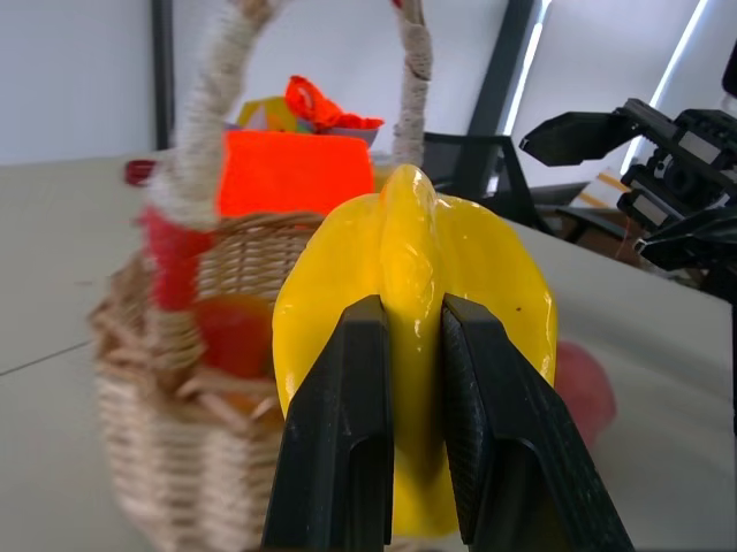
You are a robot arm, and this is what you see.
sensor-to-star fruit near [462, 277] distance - 119 mm.
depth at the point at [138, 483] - 184 mm.
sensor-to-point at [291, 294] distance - 122 mm.
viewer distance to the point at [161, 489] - 176 mm.
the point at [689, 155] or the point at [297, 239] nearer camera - The point at [689, 155].
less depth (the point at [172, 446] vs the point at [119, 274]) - The point at [172, 446].
